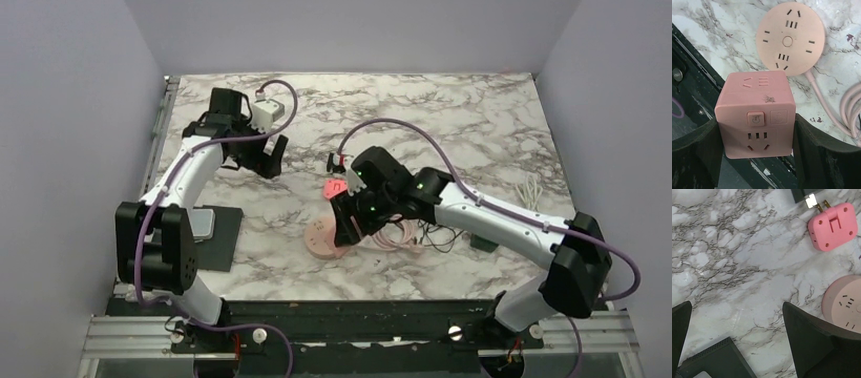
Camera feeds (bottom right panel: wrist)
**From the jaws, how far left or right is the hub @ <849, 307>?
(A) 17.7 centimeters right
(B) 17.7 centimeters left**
A

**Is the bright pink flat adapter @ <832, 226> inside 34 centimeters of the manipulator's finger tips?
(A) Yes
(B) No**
A

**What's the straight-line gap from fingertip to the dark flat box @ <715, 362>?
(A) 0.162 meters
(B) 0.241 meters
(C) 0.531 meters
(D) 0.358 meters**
A

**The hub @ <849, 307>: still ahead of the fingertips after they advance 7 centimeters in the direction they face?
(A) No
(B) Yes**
A

